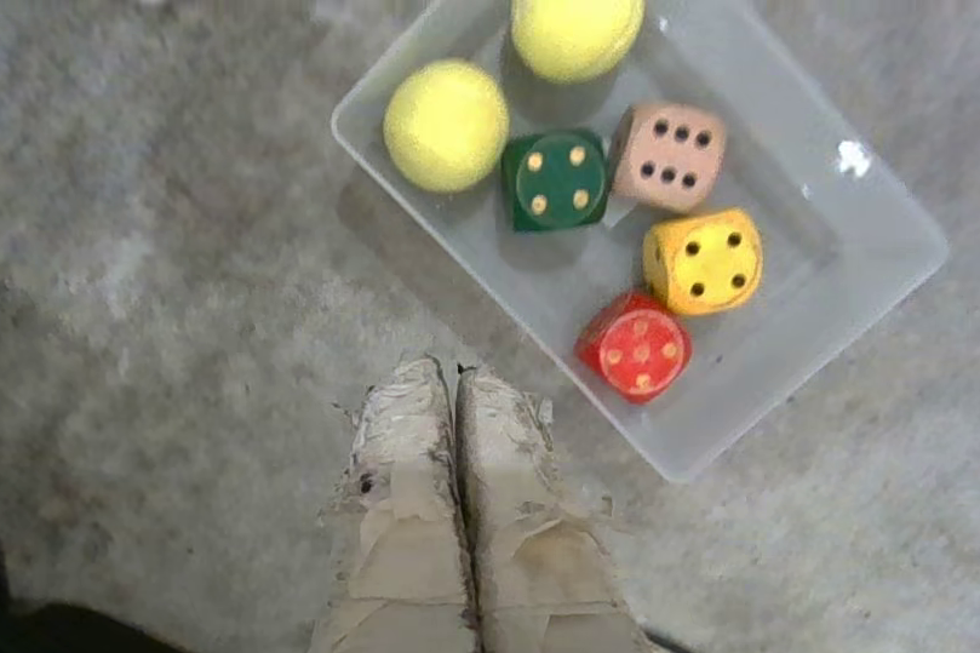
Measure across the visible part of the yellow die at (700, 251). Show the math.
Actual size ≈ 5.0 cm
Opposite edges: (694, 217), (712, 312)
Size in pixels = sqrt((712 - 694)^2 + (312 - 217)^2) = 97 px
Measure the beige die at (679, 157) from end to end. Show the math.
Actual size ≈ 5.5 cm
Opposite edges: (614, 139), (719, 169)
Size in pixels = sqrt((719 - 614)^2 + (169 - 139)^2) = 109 px
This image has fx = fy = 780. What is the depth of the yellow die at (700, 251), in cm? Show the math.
Depth = focal length * actual size / size in pixels = 780 * 5.0 / 97 = 40.2 cm
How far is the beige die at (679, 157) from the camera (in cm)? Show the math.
Depth = focal length * actual size / size in pixels = 780 * 5.5 / 109 = 39.4 cm
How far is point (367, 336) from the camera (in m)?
0.48
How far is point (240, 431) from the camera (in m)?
0.50
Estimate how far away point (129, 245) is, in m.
0.47
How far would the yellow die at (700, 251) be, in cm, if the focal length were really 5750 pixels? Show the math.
Depth = focal length * actual size / size in pixels = 5750 * 5.0 / 97 = 296.4 cm
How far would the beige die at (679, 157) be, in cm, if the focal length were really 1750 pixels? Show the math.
Depth = focal length * actual size / size in pixels = 1750 * 5.5 / 109 = 88.3 cm
